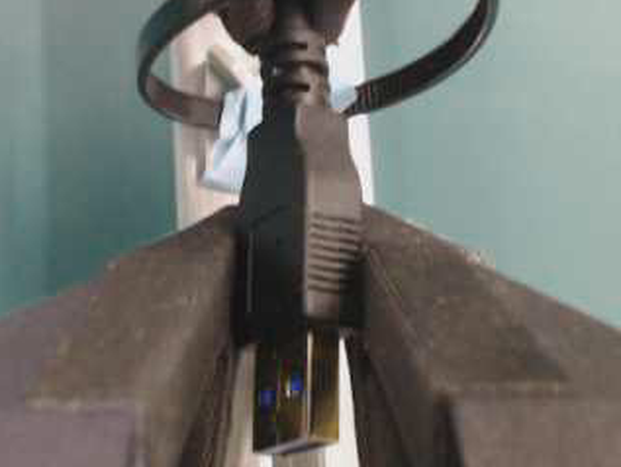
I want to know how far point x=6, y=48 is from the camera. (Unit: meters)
0.214 meters
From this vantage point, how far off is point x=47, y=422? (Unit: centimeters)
7.8 centimeters
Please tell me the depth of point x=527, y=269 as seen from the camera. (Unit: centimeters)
21.6 centimeters
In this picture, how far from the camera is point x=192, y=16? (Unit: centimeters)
13.9 centimeters
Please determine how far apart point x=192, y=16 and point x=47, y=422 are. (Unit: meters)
0.071 meters
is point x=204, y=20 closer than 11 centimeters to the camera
No
